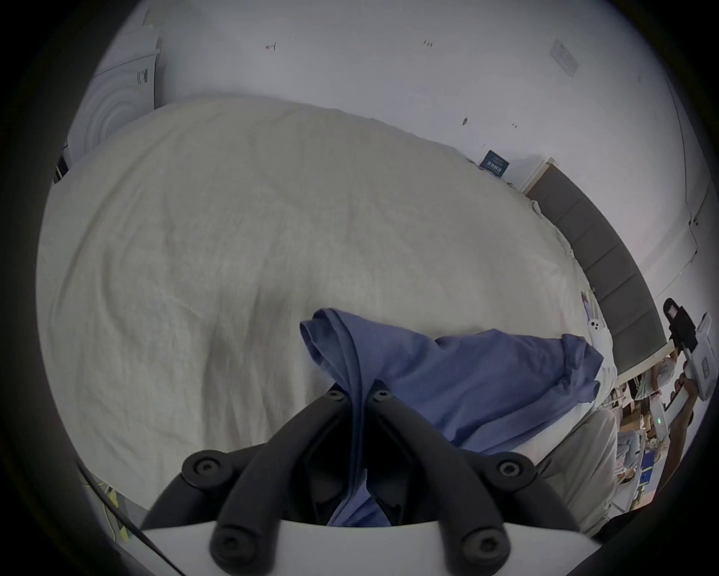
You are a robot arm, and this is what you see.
Operator: Distance of the surface at <384, 226> from the lens in centimeters? Return JSON.
Robot: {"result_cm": 29.0}
Operator: Compare the depth of the surface at <416, 221> and the surface at <285, 288>; which is closer to the camera? Return JSON.
Robot: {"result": "surface at <285, 288>"}
Operator: Let me know the depth of the surface at <504, 128>. Use centimeters. Return JSON.
Robot: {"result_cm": 74.0}
Operator: Which is more close to camera, the surface at <312, 224> or the surface at <311, 384>? Return JSON.
Robot: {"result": "surface at <311, 384>"}
